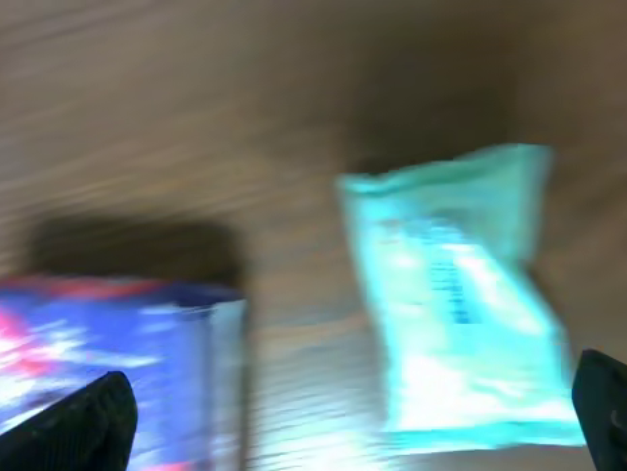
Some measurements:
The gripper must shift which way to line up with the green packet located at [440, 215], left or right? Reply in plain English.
Measured against the claw, the green packet located at [440, 215] lies right.
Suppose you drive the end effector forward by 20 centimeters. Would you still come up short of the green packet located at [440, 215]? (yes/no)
No
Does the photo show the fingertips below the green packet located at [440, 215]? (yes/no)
Yes.
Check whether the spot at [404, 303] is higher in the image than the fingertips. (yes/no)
Yes.
